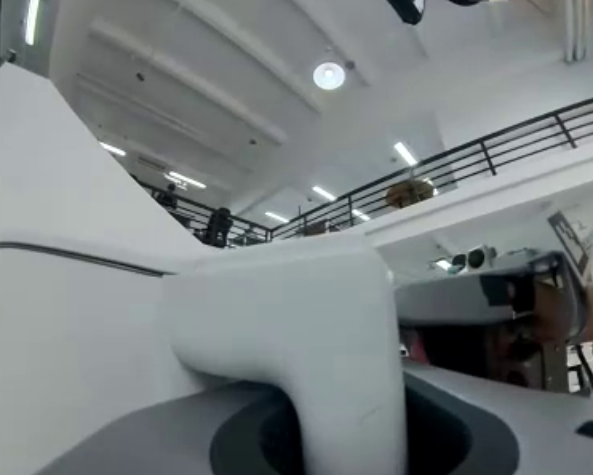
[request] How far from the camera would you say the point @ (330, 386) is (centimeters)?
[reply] 7
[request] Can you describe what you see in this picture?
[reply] Smooth white and grey machine-like parts fill the foreground, with a railed upper level and a white ceiling with bright lights behind them.
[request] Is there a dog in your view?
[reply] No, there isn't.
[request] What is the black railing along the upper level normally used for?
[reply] Keeping people from falling off.
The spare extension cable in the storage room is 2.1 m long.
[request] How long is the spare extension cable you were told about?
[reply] 2.1 m
